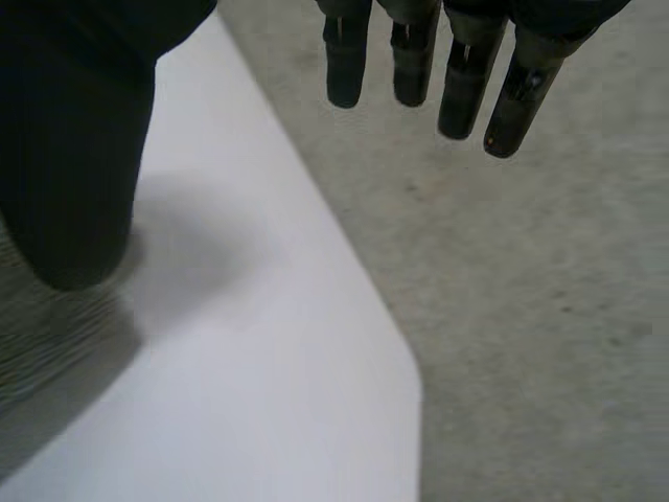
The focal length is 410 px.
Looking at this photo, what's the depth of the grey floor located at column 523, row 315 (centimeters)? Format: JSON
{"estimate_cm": 54.7}
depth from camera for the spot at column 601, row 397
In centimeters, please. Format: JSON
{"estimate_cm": 55.9}
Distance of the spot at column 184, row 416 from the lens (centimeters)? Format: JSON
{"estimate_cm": 19.1}
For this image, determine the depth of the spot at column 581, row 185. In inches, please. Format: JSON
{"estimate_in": 19.0}
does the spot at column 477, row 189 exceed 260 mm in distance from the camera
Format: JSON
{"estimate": true}
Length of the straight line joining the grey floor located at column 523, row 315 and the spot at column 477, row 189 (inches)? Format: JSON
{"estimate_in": 7.2}
